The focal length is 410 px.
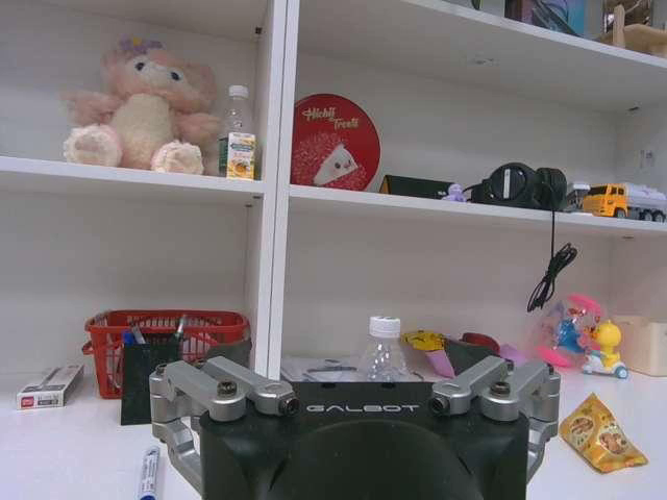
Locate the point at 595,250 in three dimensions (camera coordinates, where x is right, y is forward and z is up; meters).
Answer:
(0.734, 1.108, 0.007)

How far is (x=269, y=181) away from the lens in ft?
2.017

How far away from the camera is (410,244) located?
94.8cm

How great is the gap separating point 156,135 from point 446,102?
0.659 meters

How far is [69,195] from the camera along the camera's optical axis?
29.30 inches

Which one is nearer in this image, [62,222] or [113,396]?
[113,396]

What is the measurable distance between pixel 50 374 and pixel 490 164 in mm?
1014

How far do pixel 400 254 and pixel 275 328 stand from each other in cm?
42.0

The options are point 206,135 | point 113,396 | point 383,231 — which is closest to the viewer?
point 113,396

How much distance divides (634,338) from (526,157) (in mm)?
504

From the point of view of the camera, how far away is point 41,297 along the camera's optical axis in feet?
2.416

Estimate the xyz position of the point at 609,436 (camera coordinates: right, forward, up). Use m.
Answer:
(0.347, 0.498, -0.227)

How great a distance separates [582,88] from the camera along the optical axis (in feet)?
3.145

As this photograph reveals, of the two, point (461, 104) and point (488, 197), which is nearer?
point (488, 197)

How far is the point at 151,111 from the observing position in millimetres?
681

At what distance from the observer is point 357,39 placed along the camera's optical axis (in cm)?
80.1

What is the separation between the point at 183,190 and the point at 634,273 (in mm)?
1129

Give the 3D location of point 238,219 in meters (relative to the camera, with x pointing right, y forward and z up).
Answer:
(-0.184, 0.836, 0.069)

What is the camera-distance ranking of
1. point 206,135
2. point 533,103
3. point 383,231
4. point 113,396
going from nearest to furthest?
point 113,396 < point 206,135 < point 383,231 < point 533,103

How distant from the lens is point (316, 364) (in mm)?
748

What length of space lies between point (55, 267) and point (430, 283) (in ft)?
2.550

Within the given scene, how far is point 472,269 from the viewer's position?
0.997 metres
